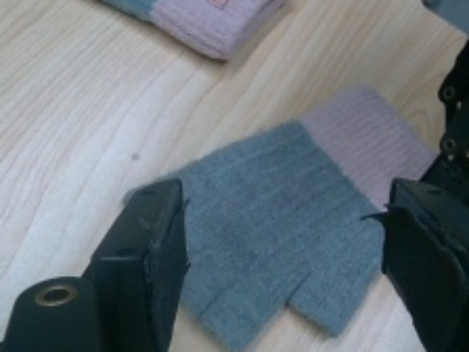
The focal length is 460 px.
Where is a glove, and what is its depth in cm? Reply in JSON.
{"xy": [283, 189], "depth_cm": 23.3}
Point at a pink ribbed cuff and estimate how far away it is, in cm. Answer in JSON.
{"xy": [354, 124], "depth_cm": 26.3}
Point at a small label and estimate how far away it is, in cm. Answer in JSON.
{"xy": [220, 1], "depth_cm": 26.0}
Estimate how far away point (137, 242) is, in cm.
8.3
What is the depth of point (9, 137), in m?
0.227
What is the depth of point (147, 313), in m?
0.081
